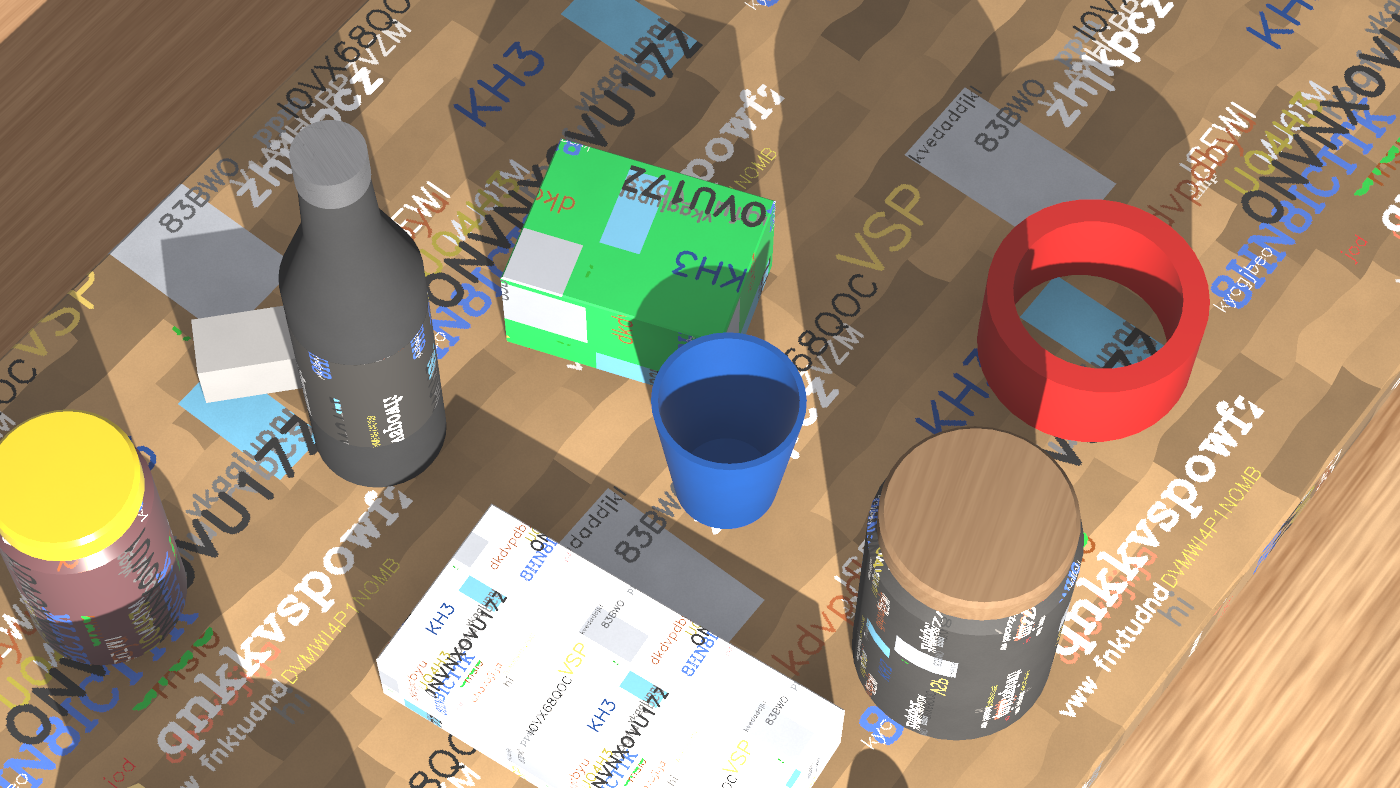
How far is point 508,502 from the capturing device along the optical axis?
1.328m

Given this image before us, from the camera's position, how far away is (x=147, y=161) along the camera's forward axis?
1.756 meters

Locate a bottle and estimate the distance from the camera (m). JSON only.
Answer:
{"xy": [359, 318], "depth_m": 1.202}

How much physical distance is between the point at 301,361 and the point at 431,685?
0.147 meters

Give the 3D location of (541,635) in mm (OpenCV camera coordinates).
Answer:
(-67, 102, 1255)

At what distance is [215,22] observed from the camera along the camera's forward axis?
1728 mm

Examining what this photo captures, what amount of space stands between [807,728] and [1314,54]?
0.448 meters

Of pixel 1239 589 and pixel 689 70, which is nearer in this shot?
pixel 1239 589

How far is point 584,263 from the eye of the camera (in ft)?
4.324

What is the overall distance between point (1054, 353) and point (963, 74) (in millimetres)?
158

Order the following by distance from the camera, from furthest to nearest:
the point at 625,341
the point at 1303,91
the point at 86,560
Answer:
the point at 1303,91, the point at 625,341, the point at 86,560

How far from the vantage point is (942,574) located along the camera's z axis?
1.160 meters

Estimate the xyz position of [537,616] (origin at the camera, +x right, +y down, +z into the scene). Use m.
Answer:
(-0.069, 0.094, 1.259)

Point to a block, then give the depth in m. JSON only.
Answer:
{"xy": [244, 354], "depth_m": 1.330}

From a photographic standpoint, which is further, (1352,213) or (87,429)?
(1352,213)

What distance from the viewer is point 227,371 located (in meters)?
1.328

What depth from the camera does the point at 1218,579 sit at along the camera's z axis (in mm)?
1313

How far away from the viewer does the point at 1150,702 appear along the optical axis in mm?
1299

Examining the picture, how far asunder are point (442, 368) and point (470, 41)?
0.594 feet
